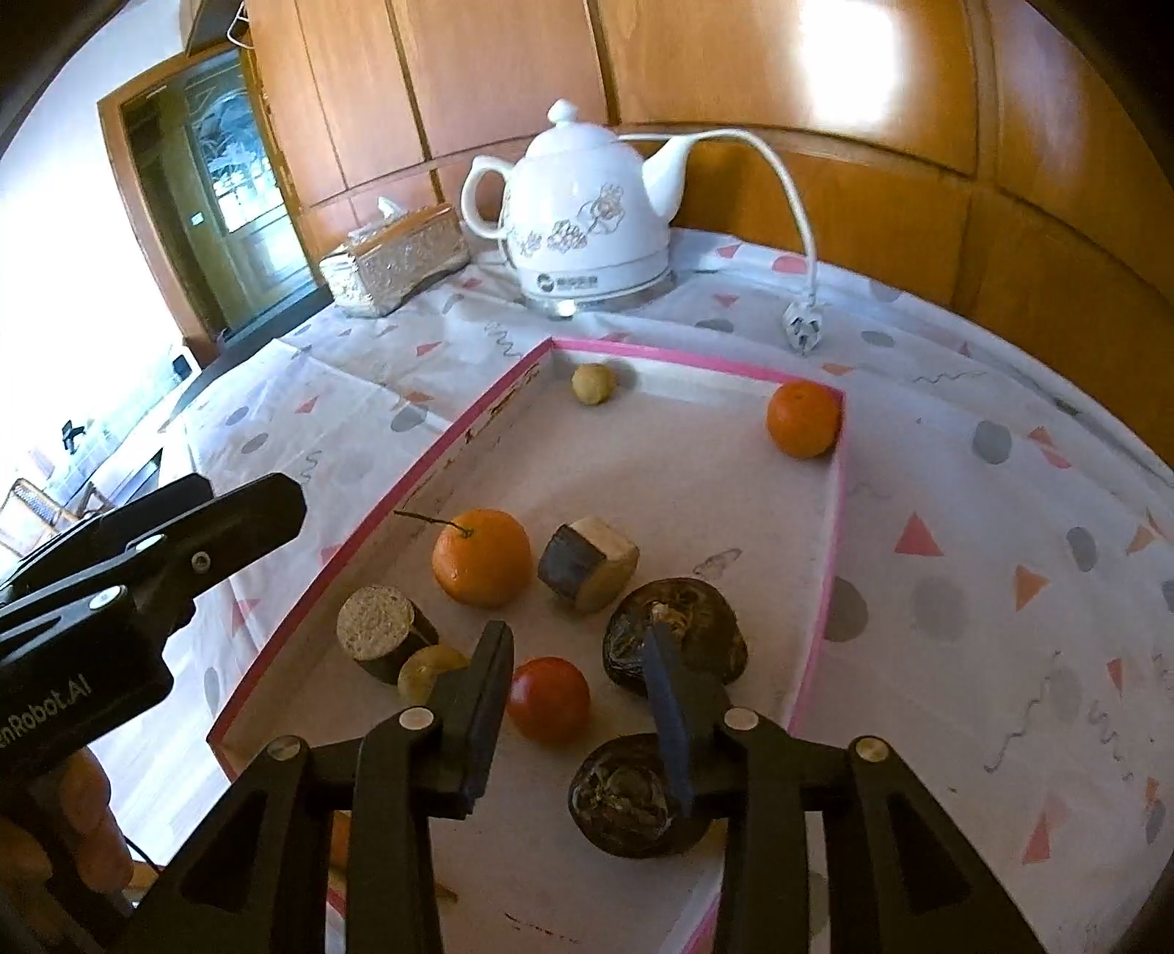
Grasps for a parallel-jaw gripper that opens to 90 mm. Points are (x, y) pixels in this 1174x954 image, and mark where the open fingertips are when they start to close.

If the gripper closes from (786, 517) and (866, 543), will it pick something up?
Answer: Yes

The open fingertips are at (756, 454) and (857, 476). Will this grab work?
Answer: Yes

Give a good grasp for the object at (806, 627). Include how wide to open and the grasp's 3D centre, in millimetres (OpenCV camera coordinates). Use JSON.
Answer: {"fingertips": [[797, 534], [853, 548]], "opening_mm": 26, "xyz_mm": [106, 12, 171]}

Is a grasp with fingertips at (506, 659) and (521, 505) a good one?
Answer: Yes

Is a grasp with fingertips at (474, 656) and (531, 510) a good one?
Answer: Yes

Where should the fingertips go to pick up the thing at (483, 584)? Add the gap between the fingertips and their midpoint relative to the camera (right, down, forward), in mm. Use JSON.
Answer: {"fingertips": [[465, 630], [533, 530]], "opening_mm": 54, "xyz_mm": [-31, 27, 185]}

